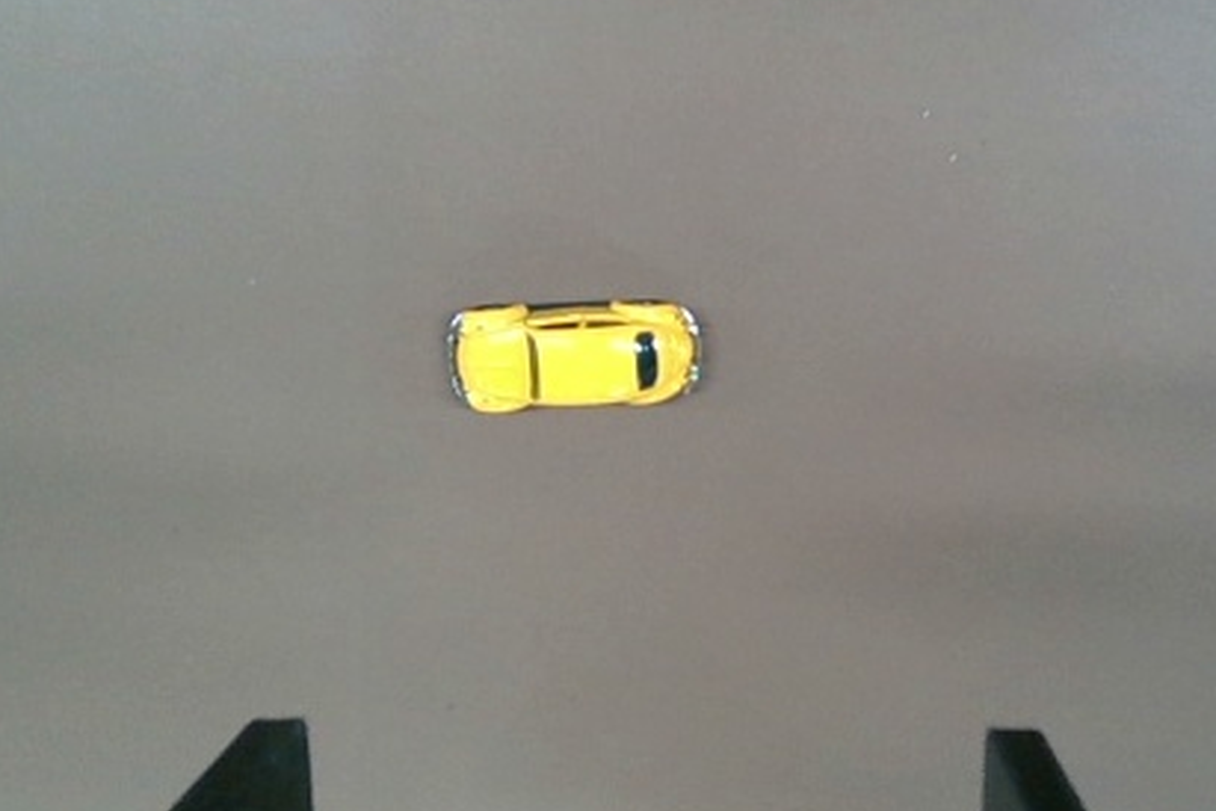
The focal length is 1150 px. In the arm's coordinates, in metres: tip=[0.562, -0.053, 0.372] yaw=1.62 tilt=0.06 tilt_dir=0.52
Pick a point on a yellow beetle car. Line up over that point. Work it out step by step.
Yellow beetle car: pixel (551, 353)
Going straight down, the gripper lands at: (676, 334)
Error right in the picture ≈ -0.053 m
Error up in the picture ≈ -0.005 m
Picture right, in the arm's axes = (cos(yaw), sin(yaw)) = (cos(1.62), sin(1.62)) = (-0.049, 0.999)
Picture up, in the arm's axes = (-sin(yaw), cos(yaw)) = (-0.999, -0.049)
Move = error right × picture right + error up × picture up = -0.053 × (-0.049, 0.999) + (-0.005) × (-0.999, -0.049) = (0.008, -0.053) m
Target = tip + move = (0.562, -0.053) + (0.008, -0.053) = (0.570, -0.106) m
Length of the move = √(0.008² + (-0.053)²) = 0.054 m
Lined up before moving (within 0.02 m)? 0.054 ≥ 0.02, so no
